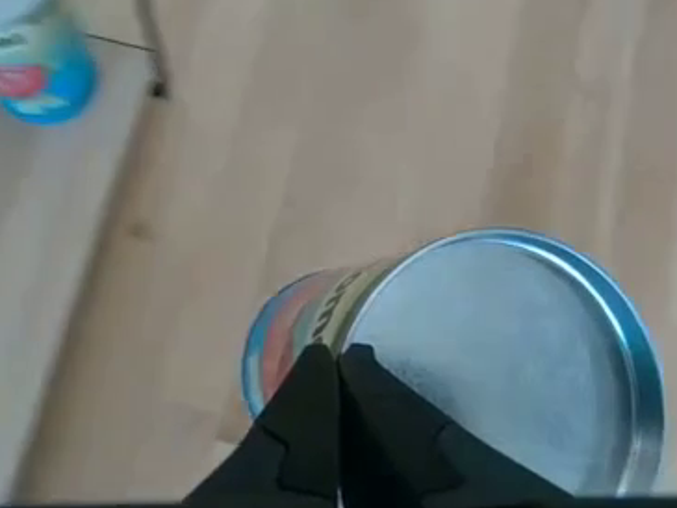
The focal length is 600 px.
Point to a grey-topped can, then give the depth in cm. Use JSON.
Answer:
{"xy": [501, 358], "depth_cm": 12.3}

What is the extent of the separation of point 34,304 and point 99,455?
105mm

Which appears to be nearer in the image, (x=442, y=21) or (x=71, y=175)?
(x=71, y=175)

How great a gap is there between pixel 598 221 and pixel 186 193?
0.29 meters

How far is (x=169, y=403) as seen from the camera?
0.38 meters

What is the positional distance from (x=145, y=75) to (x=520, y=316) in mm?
332

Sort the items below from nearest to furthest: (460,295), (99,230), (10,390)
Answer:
(460,295) < (10,390) < (99,230)

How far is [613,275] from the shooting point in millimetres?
437

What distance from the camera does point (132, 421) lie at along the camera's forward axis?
0.37 metres

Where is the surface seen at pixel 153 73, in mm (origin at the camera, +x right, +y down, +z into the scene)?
(-123, -120, 392)

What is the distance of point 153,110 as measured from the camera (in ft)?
1.40

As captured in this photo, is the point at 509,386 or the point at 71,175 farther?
the point at 71,175

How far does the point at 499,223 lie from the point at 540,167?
0.178ft

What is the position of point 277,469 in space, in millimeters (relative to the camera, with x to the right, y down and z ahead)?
(-6, 22, 61)

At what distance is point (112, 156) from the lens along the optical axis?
1.204ft

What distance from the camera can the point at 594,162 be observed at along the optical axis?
1.503 ft

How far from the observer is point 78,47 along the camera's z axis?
34.0 cm

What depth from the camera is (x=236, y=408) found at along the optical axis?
0.38m
